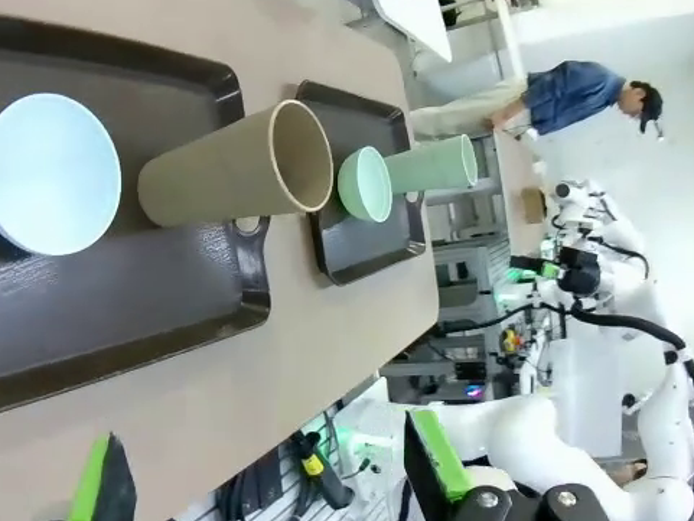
what depth is the spot at pixel (534,329) at Answer: about 248.8 centimetres
Find the distance between the light blue bowl at (49,173) and the camera. Answer: about 33.6 centimetres
How far back from the lens is the tan tumbler at (230,166)? Answer: about 37.4 centimetres
What's the as-the-crow-flies distance from the tan tumbler at (230,166) to the spot at pixel (351,3)? Answer: about 319.5 centimetres
Depth order question: does the spot at pixel (12,208) come after the spot at pixel (183,455) going away from the camera? (Y/N) Answer: N
Determine whether the spot at pixel (351,3) or the spot at pixel (103,132) is closer to the camera. Answer: the spot at pixel (103,132)
From the camera, how far is the spot at pixel (31,2)? Answer: about 34.8 centimetres
